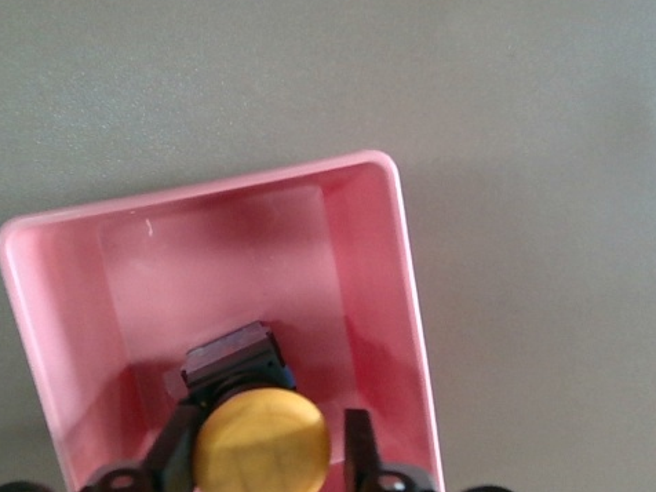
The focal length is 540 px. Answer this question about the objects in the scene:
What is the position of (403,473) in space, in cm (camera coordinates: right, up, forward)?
(1.6, -5.0, 11.8)

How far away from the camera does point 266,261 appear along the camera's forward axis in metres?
0.22

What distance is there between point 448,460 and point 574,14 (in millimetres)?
210

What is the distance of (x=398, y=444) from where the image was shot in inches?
7.87

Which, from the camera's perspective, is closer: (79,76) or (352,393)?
(79,76)

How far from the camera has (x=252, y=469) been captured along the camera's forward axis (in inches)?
5.68

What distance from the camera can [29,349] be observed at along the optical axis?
0.451ft

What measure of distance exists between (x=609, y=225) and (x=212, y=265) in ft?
0.60

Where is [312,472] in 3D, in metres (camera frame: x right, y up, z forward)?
(-0.005, -0.063, 0.148)

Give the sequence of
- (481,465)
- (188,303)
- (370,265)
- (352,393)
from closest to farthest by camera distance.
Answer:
(370,265)
(188,303)
(352,393)
(481,465)

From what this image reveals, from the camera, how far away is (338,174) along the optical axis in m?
0.18

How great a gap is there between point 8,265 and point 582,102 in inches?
9.21

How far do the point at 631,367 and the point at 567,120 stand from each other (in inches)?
5.03

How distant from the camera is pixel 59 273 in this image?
16.1 centimetres

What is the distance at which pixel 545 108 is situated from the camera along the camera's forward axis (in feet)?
0.78

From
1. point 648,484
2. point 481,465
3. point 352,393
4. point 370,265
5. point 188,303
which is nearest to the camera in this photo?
point 370,265

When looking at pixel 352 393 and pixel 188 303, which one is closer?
pixel 188 303

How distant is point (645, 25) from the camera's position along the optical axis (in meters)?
0.24

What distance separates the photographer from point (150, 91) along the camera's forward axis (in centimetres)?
20.1

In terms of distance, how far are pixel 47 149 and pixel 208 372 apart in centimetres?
10.3

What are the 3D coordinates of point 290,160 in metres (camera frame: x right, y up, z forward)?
(-0.016, 0.035, 0.216)

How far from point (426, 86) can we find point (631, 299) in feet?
0.48
